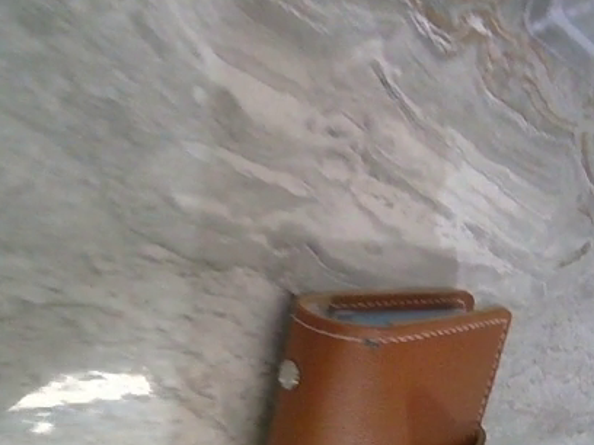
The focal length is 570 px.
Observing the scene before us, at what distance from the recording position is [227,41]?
4.31 inches

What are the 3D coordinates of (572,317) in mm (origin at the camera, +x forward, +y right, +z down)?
(238, 118, 41)

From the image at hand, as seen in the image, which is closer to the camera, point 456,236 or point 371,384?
point 371,384

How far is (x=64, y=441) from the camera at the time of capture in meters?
0.106

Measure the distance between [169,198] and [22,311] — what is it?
0.032m

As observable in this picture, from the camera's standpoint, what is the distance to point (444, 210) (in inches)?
6.41

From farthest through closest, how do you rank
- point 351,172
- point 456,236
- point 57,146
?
point 456,236 → point 351,172 → point 57,146

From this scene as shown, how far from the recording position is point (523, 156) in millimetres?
182

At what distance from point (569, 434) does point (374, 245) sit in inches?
7.76

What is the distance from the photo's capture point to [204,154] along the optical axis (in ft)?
0.367

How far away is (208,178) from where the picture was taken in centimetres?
11.3

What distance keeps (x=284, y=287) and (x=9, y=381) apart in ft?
0.195

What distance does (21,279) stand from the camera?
0.095 metres

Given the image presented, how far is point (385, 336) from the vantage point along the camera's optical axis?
0.121m

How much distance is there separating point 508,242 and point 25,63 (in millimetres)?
153

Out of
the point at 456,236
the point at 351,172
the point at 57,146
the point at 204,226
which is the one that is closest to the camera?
the point at 57,146

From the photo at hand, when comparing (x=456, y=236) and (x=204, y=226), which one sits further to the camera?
(x=456, y=236)

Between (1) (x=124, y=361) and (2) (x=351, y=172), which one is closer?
(1) (x=124, y=361)

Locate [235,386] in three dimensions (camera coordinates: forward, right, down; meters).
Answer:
(0.129, -0.014, 0.038)

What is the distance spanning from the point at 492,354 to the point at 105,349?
0.346ft

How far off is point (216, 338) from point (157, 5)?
6.6 cm

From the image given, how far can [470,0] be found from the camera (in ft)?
0.489

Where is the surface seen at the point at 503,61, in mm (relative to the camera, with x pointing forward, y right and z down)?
(164, 58, -45)
